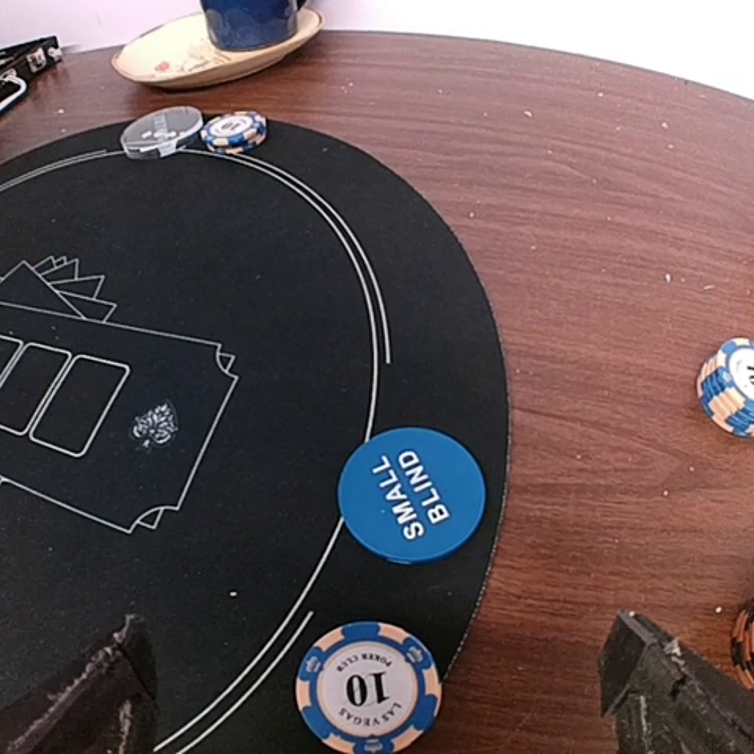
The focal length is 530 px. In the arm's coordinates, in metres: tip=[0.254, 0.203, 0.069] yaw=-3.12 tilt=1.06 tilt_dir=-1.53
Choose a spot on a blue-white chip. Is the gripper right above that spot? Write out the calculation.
Blue-white chip: at (369, 682)
Going straight down, the gripper lands at: (392, 677)
Offset right in the picture ~ -0.006 m
Offset up in the picture ~ -0.002 m
Picture right, in the arm's axes = (cos(yaw), sin(yaw)) = (cos(-3.12), sin(-3.12)) = (-1.000, -0.022)
Picture up, in the arm's axes = (-sin(yaw), cos(yaw)) = (0.022, -1.000)
Move = offset right * picture right + offset up * picture up = -0.006 * (-1.000, -0.022) + (-0.002) * (0.022, -1.000) = (0.006, 0.002) m
New position = tip + move = (0.254, 0.203) + (0.006, 0.002) = (0.260, 0.205) m
Length of the move = sqrt(0.006**2 + 0.002**2) = 0.006 m
Lined up (within 0.02 m)? 0.006 < 0.02, so yes
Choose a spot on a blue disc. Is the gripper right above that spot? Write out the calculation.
Blue disc: at (410, 483)
Going straight down, the gripper lands at: (392, 677)
Offset right in the picture ~ 0.007 m
Offset up in the picture ~ 0.064 m
Picture right, in the arm's axes = (cos(yaw), sin(yaw)) = (cos(-3.12), sin(-3.12)) = (-1.000, -0.022)
Picture up, in the arm's axes = (-sin(yaw), cos(yaw)) = (0.022, -1.000)
Move = offset right * picture right + offset up * picture up = 0.007 * (-1.000, -0.022) + 0.064 * (0.022, -1.000) = (-0.006, -0.064) m
New position = tip + move = (0.254, 0.203) + (-0.006, -0.064) = (0.248, 0.139) m
Length of the move = sqrt((-0.006)**2 + (-0.064)**2) = 0.064 m
Lined up (within 0.02 m)? 0.064 >= 0.02, so no
